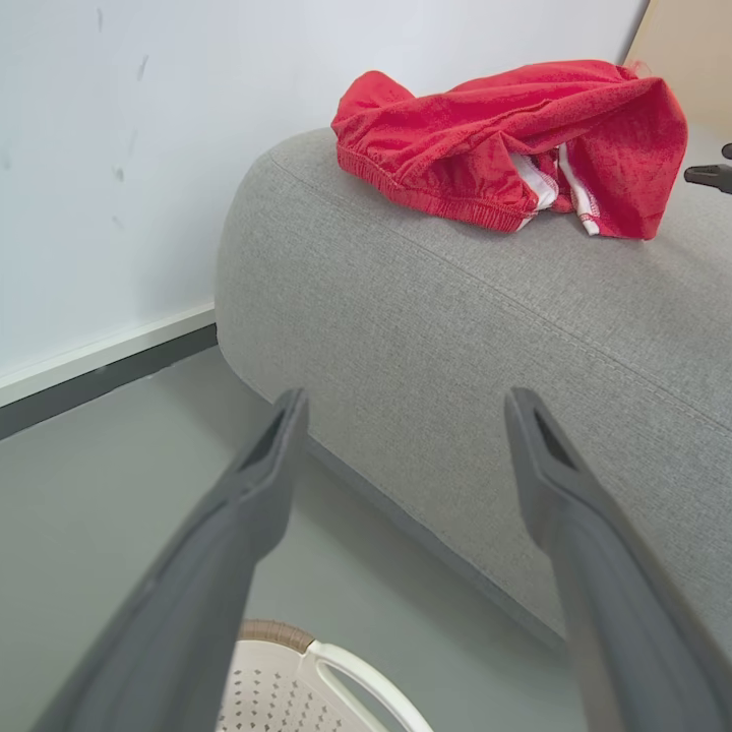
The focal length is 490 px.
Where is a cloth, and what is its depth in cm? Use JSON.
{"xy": [553, 135], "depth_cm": 34.7}
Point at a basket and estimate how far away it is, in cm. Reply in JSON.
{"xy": [283, 697], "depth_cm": 31.7}
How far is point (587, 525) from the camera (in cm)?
8.0
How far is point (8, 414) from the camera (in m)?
0.47
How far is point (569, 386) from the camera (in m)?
0.31
